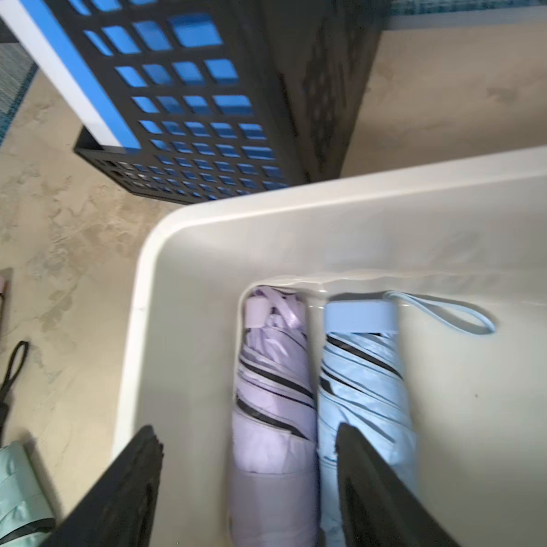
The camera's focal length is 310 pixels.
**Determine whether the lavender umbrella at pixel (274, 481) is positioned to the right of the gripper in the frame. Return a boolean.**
true

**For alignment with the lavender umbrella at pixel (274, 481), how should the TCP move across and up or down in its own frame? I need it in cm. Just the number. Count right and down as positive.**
1.7, 12.1

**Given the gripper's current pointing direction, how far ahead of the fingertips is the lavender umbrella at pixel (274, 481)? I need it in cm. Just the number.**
6.3

